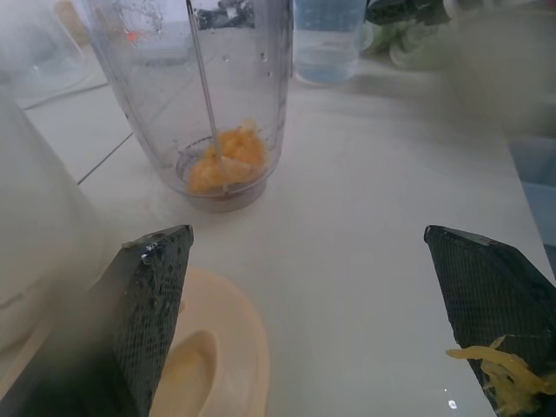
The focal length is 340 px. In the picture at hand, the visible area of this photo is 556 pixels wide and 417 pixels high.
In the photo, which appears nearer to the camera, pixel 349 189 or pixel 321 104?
pixel 349 189

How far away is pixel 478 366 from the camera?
69 mm

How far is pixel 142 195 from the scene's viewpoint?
0.972ft

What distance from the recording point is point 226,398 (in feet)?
0.51

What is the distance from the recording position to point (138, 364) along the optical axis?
0.06 metres

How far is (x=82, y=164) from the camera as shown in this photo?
0.33 meters

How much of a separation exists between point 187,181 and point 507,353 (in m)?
0.21

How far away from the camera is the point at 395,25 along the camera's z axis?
46.9 centimetres

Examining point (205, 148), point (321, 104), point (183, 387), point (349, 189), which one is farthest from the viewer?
point (321, 104)

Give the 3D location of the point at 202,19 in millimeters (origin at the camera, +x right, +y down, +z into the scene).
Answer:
(-35, -91, 163)

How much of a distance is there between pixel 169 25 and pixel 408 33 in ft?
1.32

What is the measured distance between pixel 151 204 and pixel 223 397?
0.18 metres

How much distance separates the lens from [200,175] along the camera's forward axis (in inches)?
9.34

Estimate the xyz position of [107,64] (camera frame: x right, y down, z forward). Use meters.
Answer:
(-0.094, -0.080, 0.189)

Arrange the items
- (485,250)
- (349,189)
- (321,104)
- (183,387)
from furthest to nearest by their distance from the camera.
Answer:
(321,104) → (349,189) → (183,387) → (485,250)

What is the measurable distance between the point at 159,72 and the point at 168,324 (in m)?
0.14

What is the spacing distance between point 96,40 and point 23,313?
0.512 feet

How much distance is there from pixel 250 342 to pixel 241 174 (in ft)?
0.39

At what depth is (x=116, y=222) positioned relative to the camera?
27.4 cm

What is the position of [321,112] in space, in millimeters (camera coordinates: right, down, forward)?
(50, -110, 390)

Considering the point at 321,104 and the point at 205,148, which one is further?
the point at 321,104

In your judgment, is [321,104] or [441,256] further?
[321,104]

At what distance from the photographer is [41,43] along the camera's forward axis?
0.46 m
